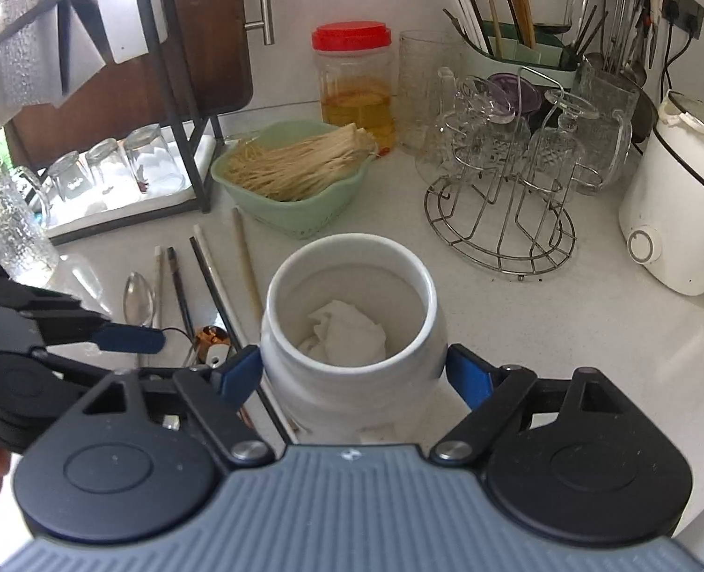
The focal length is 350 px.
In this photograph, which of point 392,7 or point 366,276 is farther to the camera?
point 392,7

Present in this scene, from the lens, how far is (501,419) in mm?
67

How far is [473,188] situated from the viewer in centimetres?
36.7

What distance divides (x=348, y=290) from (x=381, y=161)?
305 mm

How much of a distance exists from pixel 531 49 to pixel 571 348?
352 mm

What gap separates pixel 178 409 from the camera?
8.3 cm

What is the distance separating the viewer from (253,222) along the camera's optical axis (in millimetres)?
349

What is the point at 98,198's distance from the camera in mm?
377

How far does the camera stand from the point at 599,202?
35.5 centimetres

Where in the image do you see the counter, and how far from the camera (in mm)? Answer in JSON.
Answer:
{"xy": [557, 324], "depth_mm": 256}

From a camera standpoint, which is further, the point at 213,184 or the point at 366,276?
the point at 213,184

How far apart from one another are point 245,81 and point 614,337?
467 millimetres

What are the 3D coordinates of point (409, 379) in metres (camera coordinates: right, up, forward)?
(0.019, -0.032, 0.113)

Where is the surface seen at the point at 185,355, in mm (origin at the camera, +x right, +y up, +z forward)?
(-129, -55, 242)

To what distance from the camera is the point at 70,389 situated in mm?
102

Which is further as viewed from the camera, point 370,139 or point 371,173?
point 371,173

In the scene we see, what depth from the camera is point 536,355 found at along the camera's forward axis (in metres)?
0.241

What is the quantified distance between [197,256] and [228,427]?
0.293 m
